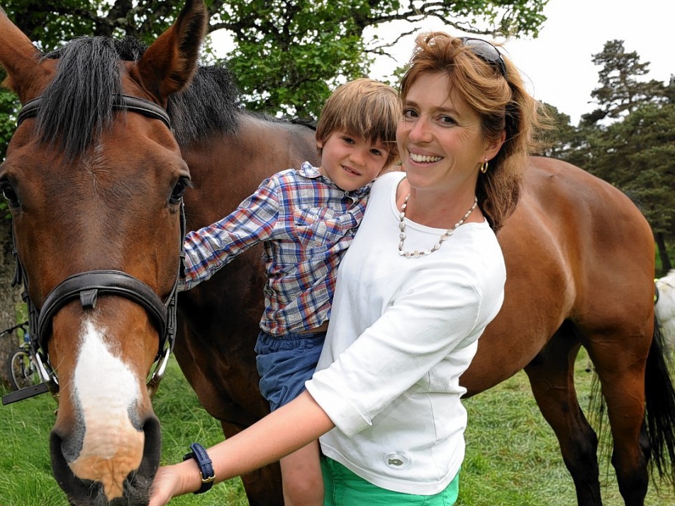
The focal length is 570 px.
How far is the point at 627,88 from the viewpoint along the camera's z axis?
37.8m

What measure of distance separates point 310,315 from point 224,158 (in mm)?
804

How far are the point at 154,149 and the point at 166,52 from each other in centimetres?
41

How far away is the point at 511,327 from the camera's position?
291 cm

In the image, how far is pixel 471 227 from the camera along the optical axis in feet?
4.58

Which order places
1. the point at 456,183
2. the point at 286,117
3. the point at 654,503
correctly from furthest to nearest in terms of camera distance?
1. the point at 654,503
2. the point at 286,117
3. the point at 456,183

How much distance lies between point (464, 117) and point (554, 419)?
3.26 meters

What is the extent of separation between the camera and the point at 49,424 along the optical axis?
5.05 meters

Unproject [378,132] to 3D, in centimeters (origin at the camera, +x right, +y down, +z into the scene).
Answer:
(13, -39, 184)

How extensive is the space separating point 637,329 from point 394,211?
108 inches

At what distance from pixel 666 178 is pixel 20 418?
3476 centimetres

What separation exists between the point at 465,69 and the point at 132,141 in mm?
844

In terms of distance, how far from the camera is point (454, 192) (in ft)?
4.79

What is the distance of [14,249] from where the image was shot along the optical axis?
158cm

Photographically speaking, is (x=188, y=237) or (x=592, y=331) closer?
(x=188, y=237)

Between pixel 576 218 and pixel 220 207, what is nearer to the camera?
pixel 220 207

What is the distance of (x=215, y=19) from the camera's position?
24.8ft

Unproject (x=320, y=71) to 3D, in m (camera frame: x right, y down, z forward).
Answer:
(-0.18, -1.94, 6.11)

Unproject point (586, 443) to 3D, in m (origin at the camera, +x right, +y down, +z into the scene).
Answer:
(1.67, 1.28, 3.86)

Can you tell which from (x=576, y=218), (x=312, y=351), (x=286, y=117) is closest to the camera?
(x=312, y=351)

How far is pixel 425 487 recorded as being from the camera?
1.40m

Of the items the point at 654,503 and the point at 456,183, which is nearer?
the point at 456,183

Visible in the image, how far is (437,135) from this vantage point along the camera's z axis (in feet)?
4.54
